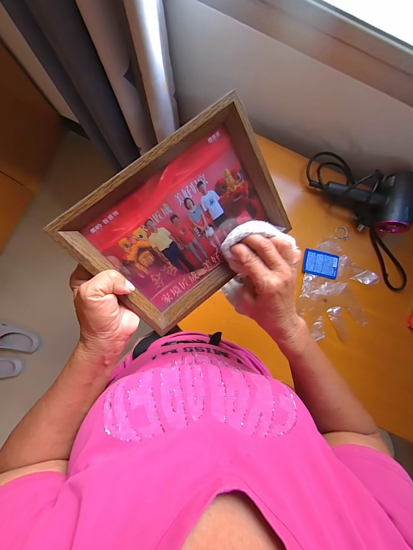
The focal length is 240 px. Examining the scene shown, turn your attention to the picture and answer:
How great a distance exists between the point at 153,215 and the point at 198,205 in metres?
0.05

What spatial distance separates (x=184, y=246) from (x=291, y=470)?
238mm

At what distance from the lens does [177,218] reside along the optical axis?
0.895ft

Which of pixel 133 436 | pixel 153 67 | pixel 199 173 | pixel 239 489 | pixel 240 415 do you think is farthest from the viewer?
pixel 153 67

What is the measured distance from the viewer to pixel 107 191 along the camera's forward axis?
221 millimetres

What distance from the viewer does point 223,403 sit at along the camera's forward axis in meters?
0.24

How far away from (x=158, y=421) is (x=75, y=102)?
82.8cm

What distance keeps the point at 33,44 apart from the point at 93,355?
0.71 m

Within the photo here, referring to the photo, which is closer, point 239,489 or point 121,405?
point 239,489

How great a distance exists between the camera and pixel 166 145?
0.23 m

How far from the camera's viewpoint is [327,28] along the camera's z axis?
49.5cm

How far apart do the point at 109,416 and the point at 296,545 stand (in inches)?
7.03

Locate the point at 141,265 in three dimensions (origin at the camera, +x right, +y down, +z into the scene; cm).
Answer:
(-7.6, -1.1, 27.5)

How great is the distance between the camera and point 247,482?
17.7cm

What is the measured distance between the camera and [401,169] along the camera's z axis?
0.56 meters

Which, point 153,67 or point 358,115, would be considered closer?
point 153,67

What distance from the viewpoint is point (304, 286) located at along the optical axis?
57.7cm

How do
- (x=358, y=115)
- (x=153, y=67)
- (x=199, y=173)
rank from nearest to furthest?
(x=199, y=173) → (x=153, y=67) → (x=358, y=115)

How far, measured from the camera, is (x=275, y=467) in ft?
0.64

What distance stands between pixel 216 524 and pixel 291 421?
4.64 inches

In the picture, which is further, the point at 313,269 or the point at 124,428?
the point at 313,269

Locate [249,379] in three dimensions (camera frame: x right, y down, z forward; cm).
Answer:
(5.2, 12.6, 28.3)

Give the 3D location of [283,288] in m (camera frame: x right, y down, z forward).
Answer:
(0.087, 0.015, 0.267)
